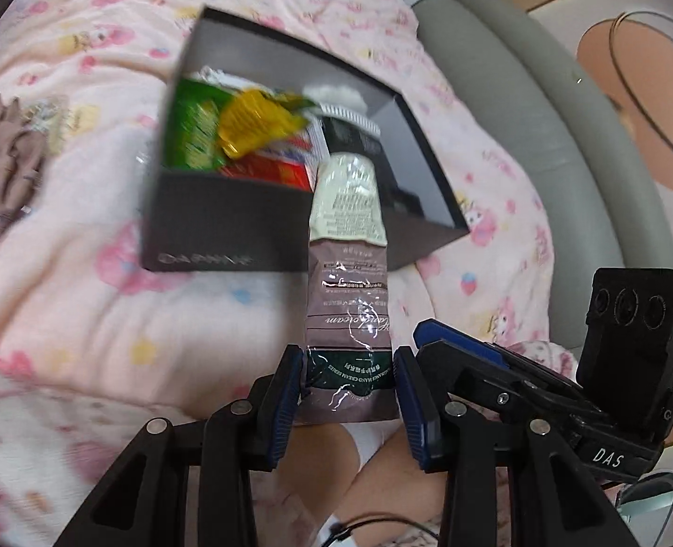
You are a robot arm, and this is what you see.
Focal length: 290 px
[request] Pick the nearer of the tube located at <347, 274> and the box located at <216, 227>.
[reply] the tube
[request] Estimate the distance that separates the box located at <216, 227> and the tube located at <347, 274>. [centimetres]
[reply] 8.3 cm
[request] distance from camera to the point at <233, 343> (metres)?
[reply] 0.189 m
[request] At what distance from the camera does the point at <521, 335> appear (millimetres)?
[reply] 403 mm
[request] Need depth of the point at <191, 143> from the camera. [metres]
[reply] 0.183 m
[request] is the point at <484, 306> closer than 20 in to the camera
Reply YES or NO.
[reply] YES
